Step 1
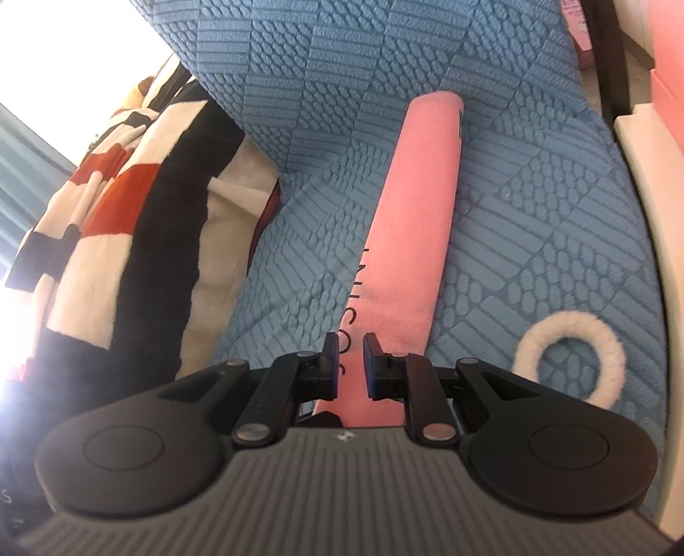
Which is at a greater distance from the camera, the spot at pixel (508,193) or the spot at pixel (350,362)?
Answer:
The spot at pixel (508,193)
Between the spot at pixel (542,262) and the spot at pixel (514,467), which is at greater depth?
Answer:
The spot at pixel (542,262)
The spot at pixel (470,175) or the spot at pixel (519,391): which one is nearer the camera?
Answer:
The spot at pixel (519,391)
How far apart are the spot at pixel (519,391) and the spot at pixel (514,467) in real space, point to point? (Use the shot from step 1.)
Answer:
3.3 centimeters
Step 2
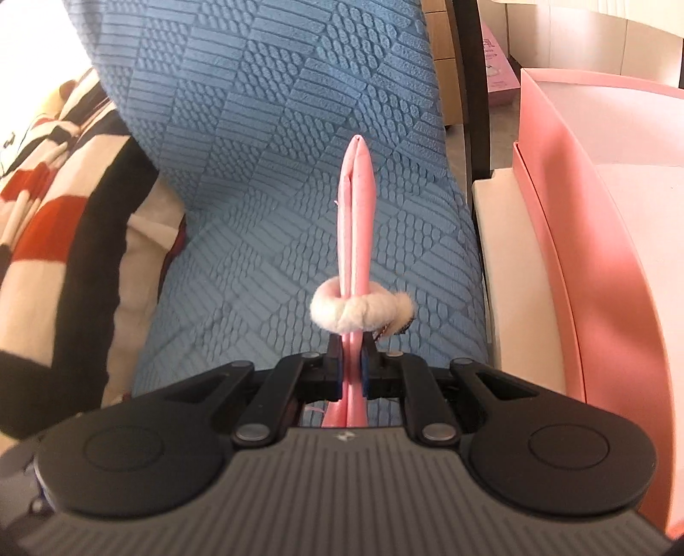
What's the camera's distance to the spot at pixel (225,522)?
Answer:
3.3 centimeters
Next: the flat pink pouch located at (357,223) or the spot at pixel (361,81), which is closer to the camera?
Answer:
The flat pink pouch located at (357,223)
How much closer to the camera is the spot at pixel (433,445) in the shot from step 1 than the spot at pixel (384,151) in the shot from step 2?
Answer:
25.9 centimeters
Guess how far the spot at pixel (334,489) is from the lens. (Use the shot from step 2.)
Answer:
4.2 centimeters
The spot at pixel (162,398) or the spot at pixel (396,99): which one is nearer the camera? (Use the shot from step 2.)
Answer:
The spot at pixel (162,398)
